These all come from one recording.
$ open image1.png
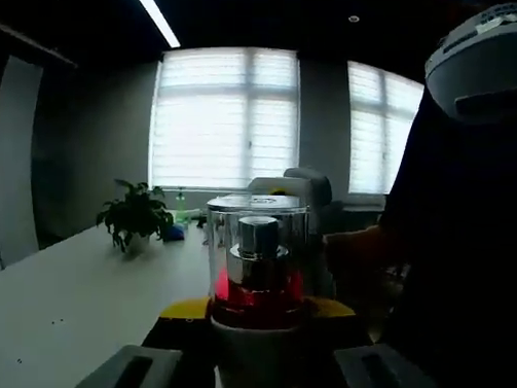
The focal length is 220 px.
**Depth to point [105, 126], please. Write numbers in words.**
Two hundred twenty-six centimetres.

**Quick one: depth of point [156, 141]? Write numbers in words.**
Two hundred thirty-nine centimetres.

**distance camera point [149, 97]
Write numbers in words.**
Two hundred twenty-eight centimetres.

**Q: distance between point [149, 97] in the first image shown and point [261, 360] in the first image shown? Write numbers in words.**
Two hundred eighty-nine centimetres.

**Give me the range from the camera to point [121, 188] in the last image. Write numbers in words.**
Two hundred thirty-six centimetres.

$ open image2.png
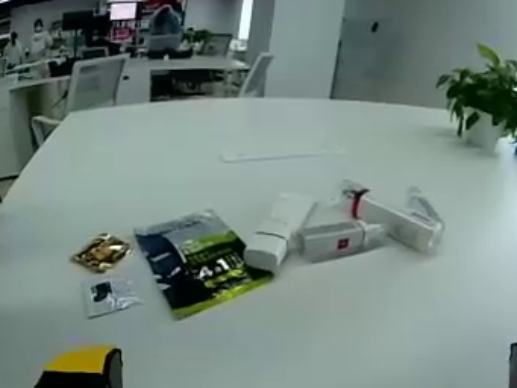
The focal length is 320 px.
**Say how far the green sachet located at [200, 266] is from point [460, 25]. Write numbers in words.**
Three hundred seven centimetres.

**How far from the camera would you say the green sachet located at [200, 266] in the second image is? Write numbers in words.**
Thirty-five centimetres.

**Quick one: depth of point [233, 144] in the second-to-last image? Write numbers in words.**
Two hundred forty-five centimetres.

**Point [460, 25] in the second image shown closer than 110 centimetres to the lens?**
No.

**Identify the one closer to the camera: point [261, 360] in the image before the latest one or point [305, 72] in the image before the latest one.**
Point [261, 360] in the image before the latest one.

